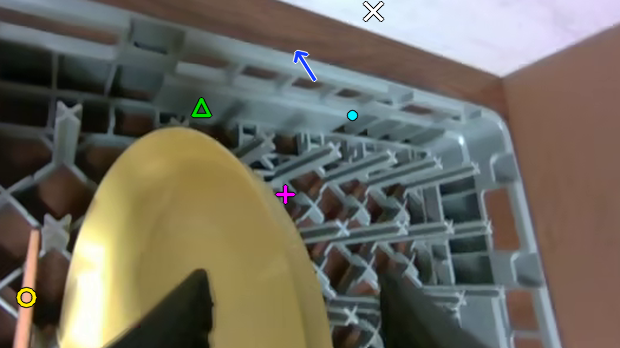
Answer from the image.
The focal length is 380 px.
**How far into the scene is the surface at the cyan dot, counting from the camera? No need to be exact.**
32 centimeters.

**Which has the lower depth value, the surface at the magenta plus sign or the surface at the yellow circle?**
The surface at the yellow circle.

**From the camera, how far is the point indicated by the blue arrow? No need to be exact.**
39 centimeters.

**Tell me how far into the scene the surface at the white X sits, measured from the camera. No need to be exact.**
43 centimeters.

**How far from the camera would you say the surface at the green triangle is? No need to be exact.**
28 centimeters.

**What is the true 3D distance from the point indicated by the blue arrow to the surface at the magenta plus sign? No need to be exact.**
16 centimeters.

